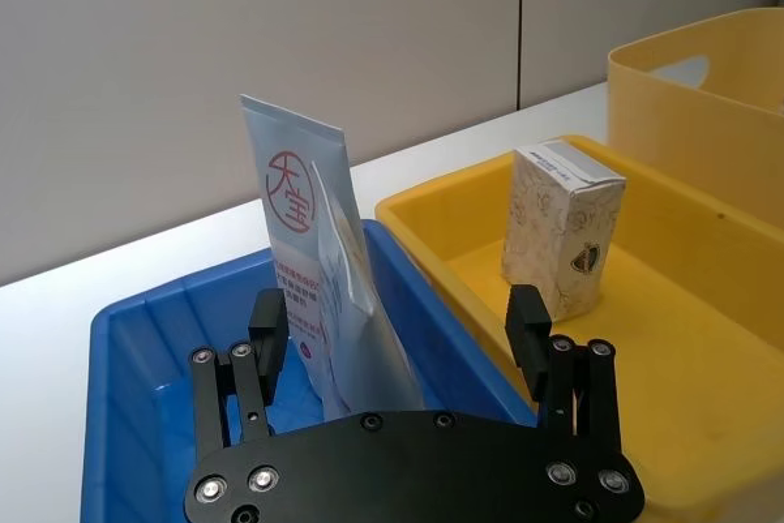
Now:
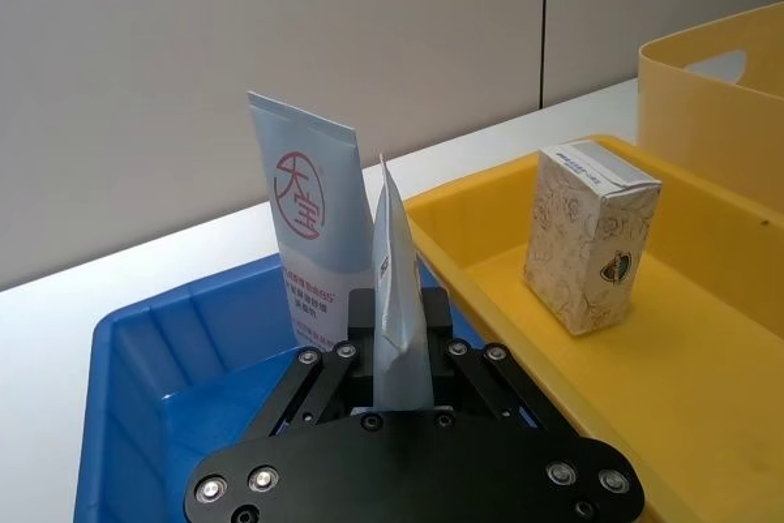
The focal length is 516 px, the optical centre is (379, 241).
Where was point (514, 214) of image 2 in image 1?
[492, 210]
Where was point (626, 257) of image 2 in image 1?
[595, 249]
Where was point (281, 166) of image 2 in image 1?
[272, 164]
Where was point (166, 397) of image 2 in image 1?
[160, 387]
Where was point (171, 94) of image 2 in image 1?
[160, 96]
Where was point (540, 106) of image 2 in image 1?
[518, 107]
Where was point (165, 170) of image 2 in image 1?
[153, 169]
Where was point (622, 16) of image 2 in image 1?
[595, 21]
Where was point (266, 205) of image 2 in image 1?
[258, 202]
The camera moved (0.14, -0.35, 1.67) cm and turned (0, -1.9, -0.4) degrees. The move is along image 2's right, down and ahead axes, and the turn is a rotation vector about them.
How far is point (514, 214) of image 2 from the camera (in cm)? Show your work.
Match in image 1: (492, 210)
Lens distortion: small
With the camera's turn undone = (492, 210) rotated by (0, 1.9, 0.4) degrees = (510, 211)
Shift in x = 510 - 514 = -4 px, too small to triangulate
Depth by eye ≈ 37.3 cm
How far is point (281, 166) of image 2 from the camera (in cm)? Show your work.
Match in image 1: (272, 164)
Lens distortion: small
With the camera's turn undone = (272, 164) rotated by (0, 1.9, 0.4) degrees = (290, 164)
Shift in x = 290 - 281 = 9 px, too small to triangulate
Depth by eye ≈ 21.9 cm
